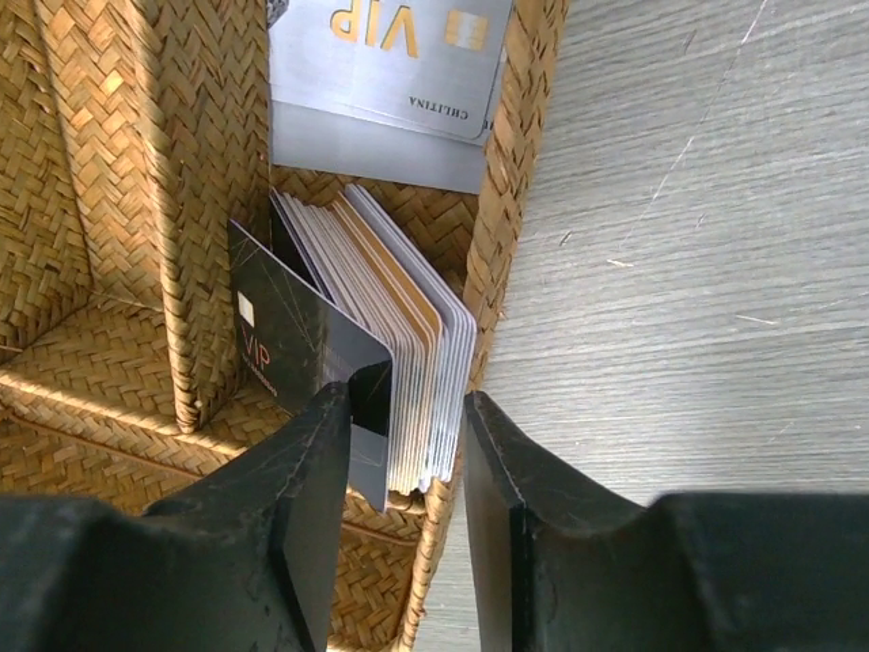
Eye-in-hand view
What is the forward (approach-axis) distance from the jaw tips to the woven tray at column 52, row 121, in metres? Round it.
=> 0.11 m or so.
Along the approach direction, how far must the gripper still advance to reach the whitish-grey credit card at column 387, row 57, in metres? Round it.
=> Approx. 0.08 m.
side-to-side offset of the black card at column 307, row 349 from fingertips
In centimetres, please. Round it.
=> 3 cm left.
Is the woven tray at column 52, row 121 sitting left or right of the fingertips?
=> I'd say left.
